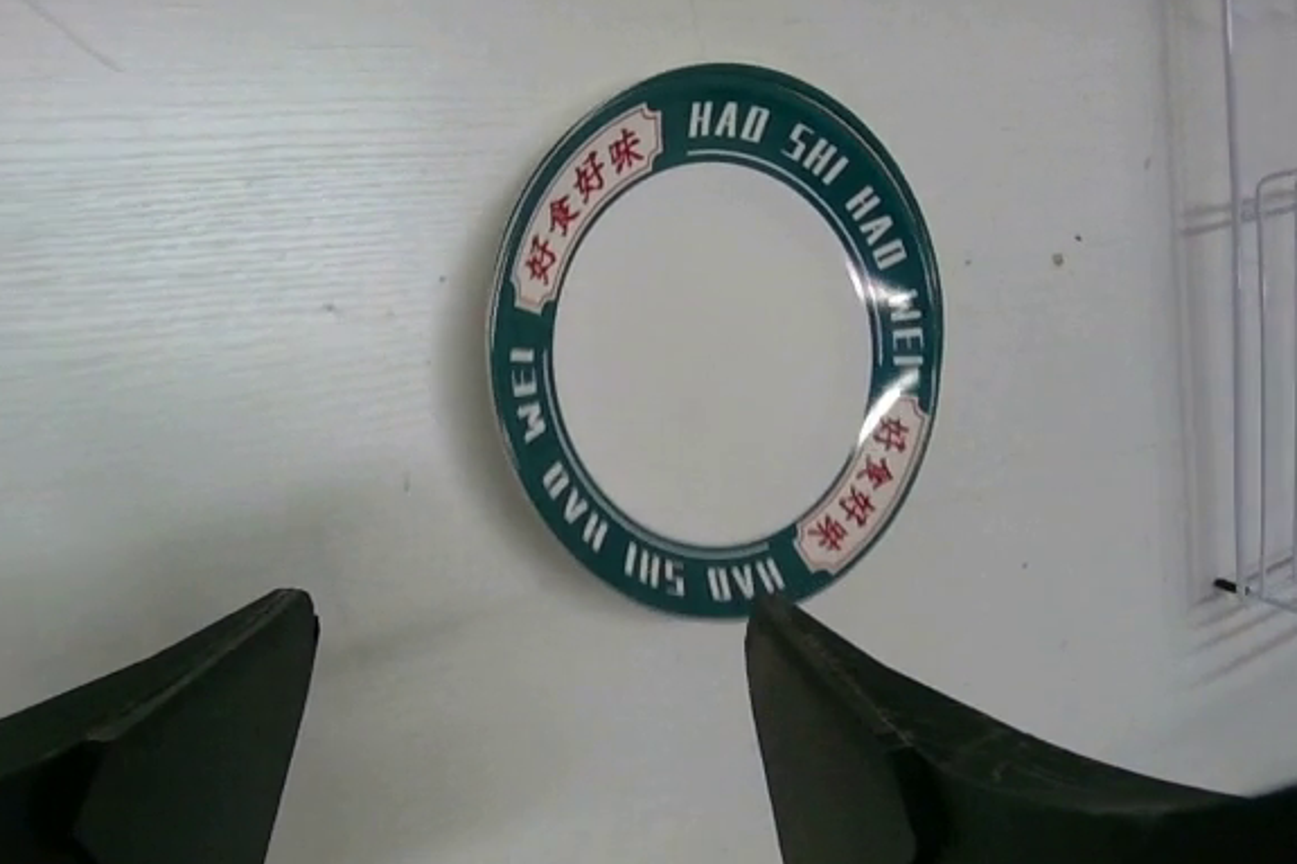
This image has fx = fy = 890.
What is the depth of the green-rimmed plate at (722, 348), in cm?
30.3
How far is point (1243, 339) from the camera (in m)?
0.453
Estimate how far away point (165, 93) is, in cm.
24.4
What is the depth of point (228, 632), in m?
0.121
